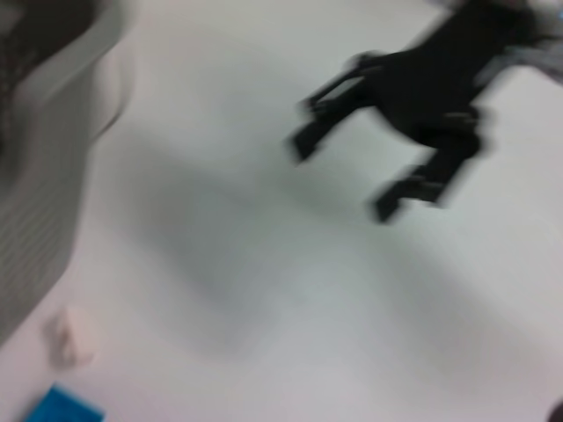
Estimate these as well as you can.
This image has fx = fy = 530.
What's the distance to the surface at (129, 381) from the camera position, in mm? 300 millimetres, roughly.
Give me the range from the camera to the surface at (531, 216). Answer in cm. The camera is 50.0 centimetres from the surface at (531, 216).
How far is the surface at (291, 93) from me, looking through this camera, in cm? 48.2 centimetres.
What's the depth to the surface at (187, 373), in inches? 12.3 inches.
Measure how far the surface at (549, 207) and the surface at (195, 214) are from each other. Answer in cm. Around 34.8 centimetres, point to point.
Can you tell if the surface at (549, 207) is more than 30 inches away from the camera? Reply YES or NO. NO
